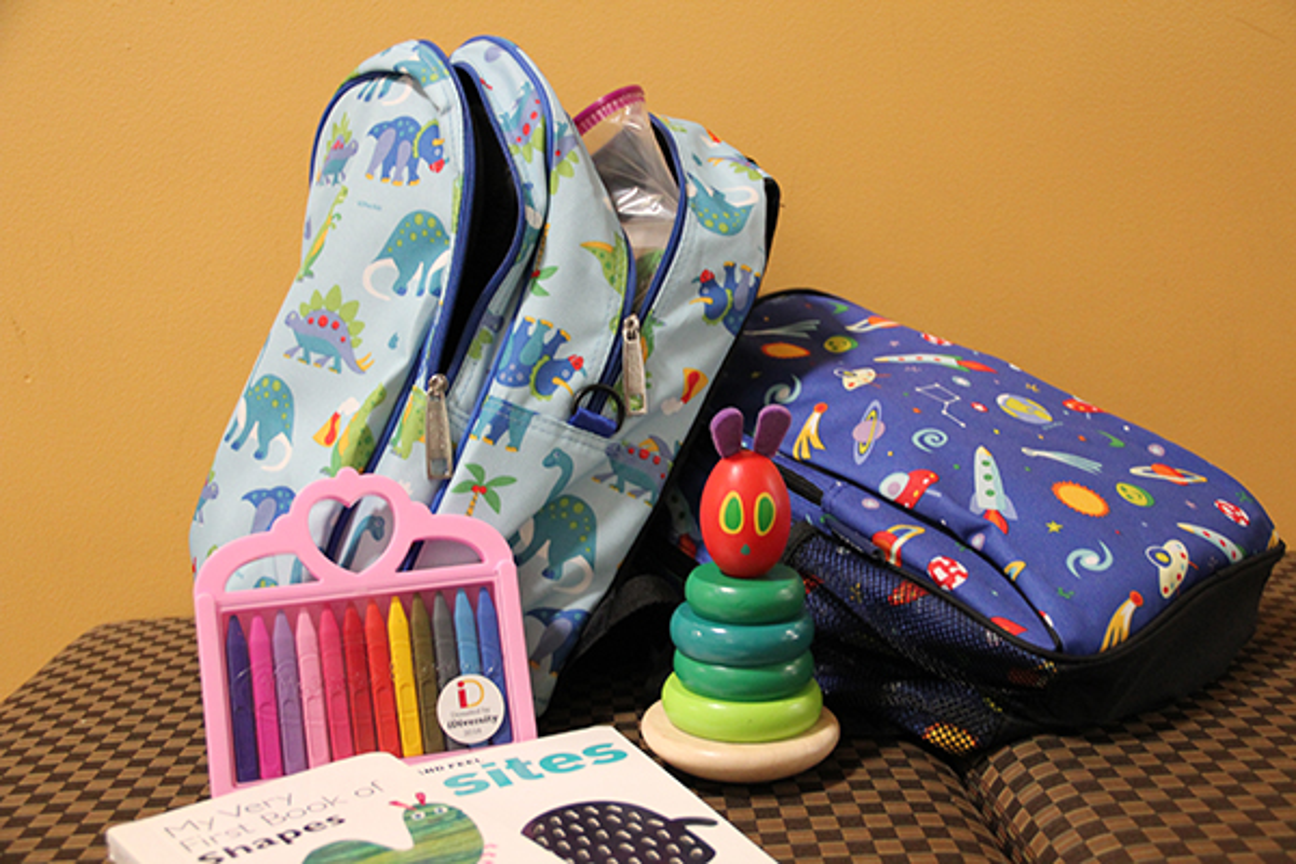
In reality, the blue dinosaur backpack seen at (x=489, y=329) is 275mm wide.
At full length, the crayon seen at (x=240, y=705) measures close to 84mm.
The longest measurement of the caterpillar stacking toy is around 188mm.
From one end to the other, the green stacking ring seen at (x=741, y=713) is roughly 80mm.
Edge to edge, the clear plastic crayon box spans 170mm.
